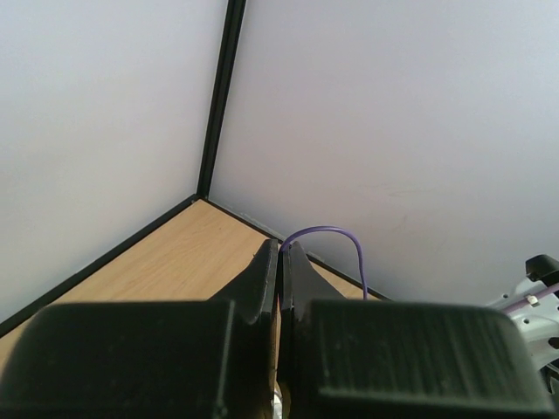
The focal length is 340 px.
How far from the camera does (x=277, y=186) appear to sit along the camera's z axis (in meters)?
0.962

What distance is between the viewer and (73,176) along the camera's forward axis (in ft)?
1.990

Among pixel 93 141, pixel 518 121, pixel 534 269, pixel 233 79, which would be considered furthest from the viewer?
pixel 233 79

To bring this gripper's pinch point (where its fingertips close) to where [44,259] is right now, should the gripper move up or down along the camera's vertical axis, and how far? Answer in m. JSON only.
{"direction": "down", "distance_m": 0.075}

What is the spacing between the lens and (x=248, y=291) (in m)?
0.087

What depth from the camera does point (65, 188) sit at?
0.602m

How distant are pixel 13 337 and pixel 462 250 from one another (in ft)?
3.079

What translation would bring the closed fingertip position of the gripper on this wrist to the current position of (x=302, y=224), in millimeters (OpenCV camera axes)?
(71, 23, 836)

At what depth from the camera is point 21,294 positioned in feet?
2.051

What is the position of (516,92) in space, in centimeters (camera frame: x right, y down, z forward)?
(44.5, -22.1, 63.6)

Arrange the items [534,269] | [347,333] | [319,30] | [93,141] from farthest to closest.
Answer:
[319,30] → [93,141] → [534,269] → [347,333]

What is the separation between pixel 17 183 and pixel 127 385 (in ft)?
2.056

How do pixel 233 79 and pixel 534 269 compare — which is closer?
pixel 534 269

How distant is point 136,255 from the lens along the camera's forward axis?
0.794 meters

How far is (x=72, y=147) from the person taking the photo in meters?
0.573

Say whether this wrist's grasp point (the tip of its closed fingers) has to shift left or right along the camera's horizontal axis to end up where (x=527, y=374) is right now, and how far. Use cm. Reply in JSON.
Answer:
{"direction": "right", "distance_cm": 2.8}

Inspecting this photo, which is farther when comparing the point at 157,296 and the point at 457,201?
the point at 457,201

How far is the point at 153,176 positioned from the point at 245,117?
0.283m

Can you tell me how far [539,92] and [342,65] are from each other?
37.4 centimetres

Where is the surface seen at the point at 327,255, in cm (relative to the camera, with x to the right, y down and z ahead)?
(13.9, 13.0, 99.7)

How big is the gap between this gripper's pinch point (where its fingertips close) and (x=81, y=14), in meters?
0.526

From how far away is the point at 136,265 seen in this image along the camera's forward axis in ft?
2.526

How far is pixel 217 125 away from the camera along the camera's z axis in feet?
3.086

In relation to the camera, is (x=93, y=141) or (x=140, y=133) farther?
(x=140, y=133)

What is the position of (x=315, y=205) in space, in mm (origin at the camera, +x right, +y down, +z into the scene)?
(97, -14, 937)

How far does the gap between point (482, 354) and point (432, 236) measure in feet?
2.894

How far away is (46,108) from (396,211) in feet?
2.427
